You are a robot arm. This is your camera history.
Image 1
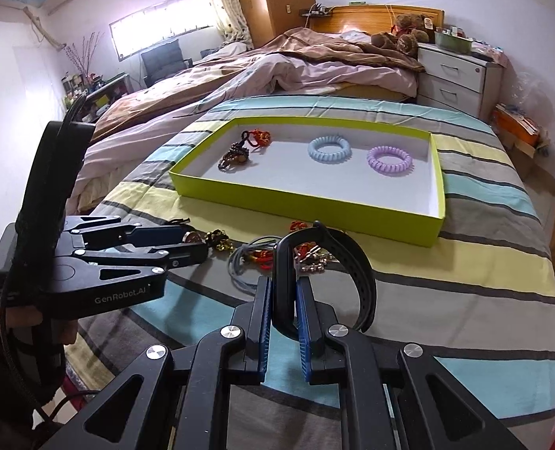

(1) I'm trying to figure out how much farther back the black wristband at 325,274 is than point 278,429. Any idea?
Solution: Around 72 mm.
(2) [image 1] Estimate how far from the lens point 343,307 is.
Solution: Around 153 mm.
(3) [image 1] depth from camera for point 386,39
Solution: Around 977 mm.
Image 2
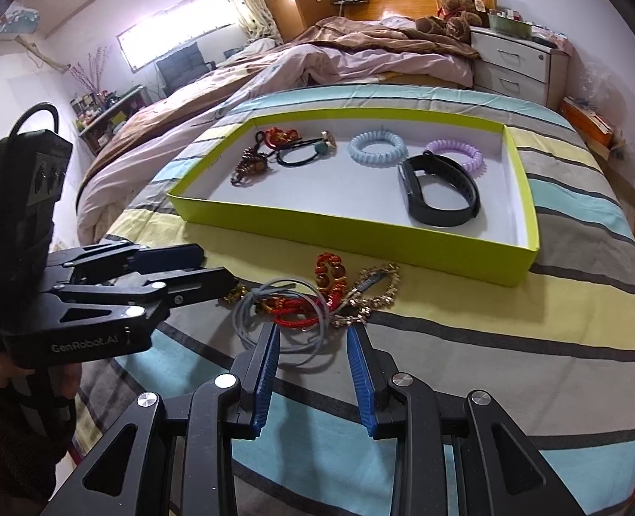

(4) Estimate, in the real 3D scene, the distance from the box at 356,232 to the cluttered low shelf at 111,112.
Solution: Around 2846 mm.
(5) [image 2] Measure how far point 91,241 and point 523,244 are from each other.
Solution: Around 956 mm.
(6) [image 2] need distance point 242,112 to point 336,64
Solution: Around 565 mm.
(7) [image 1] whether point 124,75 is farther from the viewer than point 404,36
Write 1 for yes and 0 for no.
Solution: 1
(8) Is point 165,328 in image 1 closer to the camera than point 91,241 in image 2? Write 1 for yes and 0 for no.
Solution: 1
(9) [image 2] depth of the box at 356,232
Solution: Around 143 mm.
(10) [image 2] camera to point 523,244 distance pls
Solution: Around 117 mm.
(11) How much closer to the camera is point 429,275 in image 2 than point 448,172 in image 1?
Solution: 85 mm.
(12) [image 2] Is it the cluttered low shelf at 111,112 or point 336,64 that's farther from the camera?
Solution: The cluttered low shelf at 111,112.
